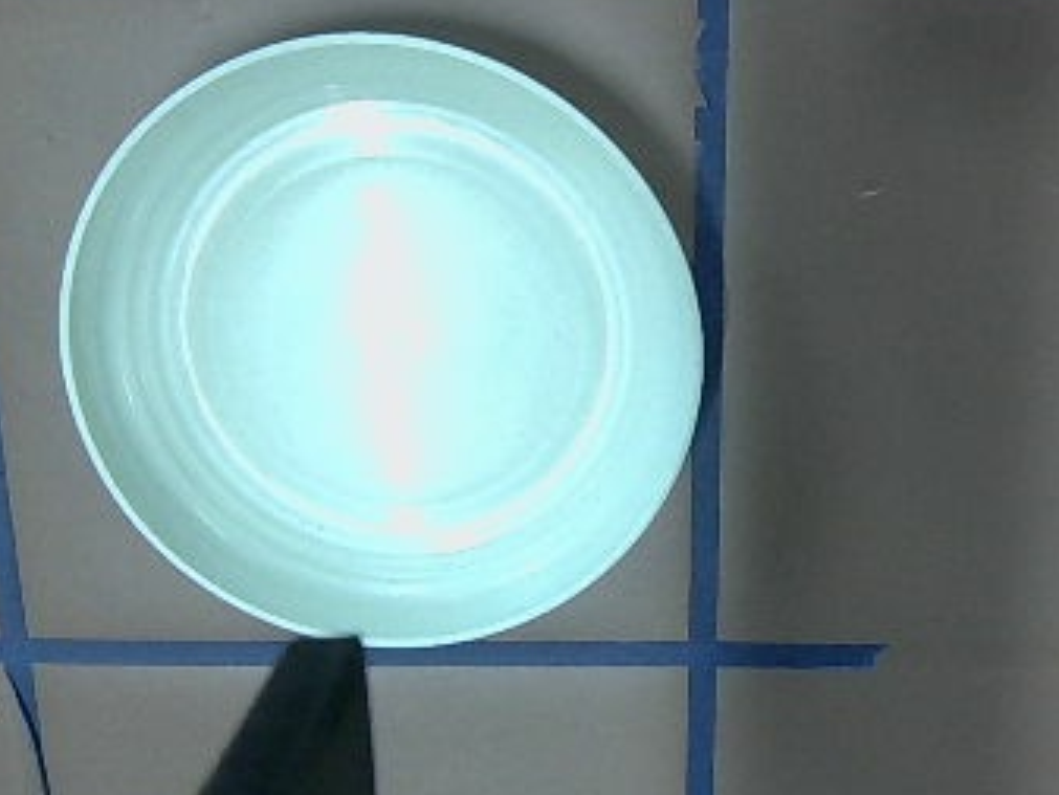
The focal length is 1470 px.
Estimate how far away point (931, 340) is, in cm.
47.7
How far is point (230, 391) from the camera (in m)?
0.474
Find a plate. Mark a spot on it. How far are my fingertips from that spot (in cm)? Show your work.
Where the fingertips would meet: at (806, 671), depth ~ 15.9 cm
Plate: at (384, 337), depth ~ 47.0 cm
Forward = object depth - fingertip depth = 47.0 - 15.9 = 31.1 cm
Right of the fingertips ~ -11.2 cm
Down from the fingertips ~ -3.1 cm
Distance = sqrt(forward**2 + right**2 + down**2) = sqrt(31.1**2 + (-11.2)**2 + (-3.1)**2) = 33.2 cm
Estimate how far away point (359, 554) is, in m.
0.487
